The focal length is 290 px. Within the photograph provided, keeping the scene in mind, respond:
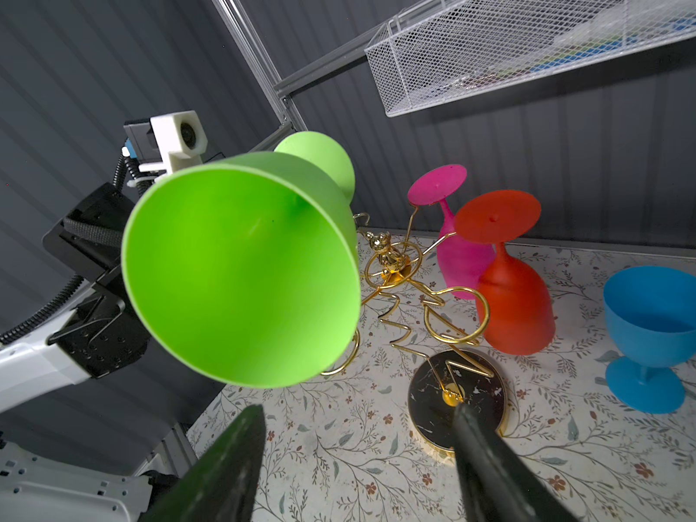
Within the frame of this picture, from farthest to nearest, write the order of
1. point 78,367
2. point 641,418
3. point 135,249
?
point 641,418
point 78,367
point 135,249

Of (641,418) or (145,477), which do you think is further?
(145,477)

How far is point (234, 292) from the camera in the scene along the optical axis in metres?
0.143

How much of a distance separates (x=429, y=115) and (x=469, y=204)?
385 mm

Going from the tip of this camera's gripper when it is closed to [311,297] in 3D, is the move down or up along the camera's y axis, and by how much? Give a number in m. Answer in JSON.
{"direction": "up", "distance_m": 0.032}

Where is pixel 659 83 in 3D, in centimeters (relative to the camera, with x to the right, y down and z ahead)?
(41.8, -22.3, 36.9)

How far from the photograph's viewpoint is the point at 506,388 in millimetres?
450

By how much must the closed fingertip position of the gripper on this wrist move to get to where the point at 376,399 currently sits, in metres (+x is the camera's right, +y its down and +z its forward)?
(0.052, 0.191, 0.451)

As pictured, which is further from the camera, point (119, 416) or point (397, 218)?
point (397, 218)

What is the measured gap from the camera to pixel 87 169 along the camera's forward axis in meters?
0.601

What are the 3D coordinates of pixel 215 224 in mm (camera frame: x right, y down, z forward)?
(-61, -16, 137)

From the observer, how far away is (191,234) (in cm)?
12.6

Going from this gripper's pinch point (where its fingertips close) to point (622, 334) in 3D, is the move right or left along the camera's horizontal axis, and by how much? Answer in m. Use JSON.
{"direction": "right", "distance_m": 0.288}

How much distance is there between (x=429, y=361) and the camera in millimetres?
519

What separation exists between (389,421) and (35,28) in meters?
0.900

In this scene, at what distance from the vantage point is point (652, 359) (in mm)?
293

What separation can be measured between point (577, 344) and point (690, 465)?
0.528ft

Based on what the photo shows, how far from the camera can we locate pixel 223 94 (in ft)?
2.463

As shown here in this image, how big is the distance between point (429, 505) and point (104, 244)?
1.567 ft

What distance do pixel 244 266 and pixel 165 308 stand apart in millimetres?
41

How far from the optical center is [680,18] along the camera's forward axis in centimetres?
25.4

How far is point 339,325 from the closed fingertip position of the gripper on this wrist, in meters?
0.035

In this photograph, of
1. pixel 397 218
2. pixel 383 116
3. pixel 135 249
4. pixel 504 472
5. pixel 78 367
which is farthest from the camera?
pixel 397 218

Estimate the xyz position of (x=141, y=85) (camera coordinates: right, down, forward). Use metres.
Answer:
(-0.442, -0.354, 0.640)

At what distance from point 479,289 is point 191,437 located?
732 millimetres

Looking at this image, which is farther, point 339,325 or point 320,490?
point 320,490

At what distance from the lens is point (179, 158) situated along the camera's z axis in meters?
0.240
